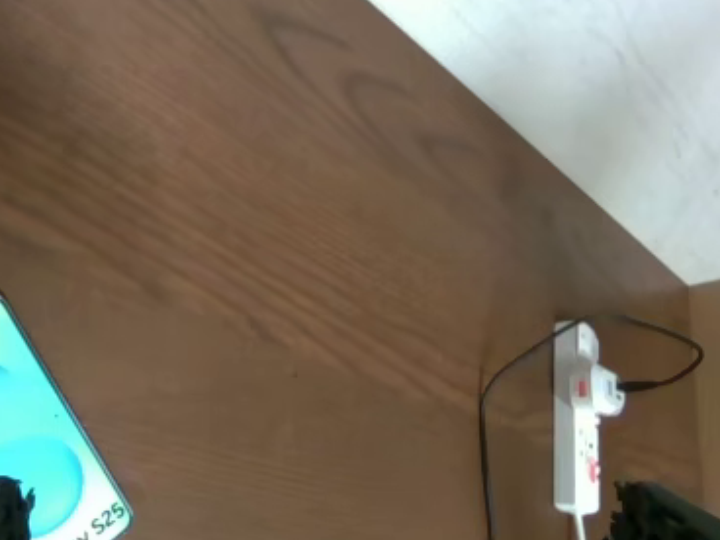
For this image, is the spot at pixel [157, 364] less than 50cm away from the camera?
Yes
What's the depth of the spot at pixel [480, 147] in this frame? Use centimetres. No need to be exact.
70
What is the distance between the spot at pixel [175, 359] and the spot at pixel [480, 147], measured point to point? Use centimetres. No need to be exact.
44
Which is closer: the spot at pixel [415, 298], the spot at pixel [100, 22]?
spot at pixel [100, 22]
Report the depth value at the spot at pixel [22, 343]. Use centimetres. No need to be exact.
31
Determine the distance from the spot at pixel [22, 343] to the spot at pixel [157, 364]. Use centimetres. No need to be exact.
8
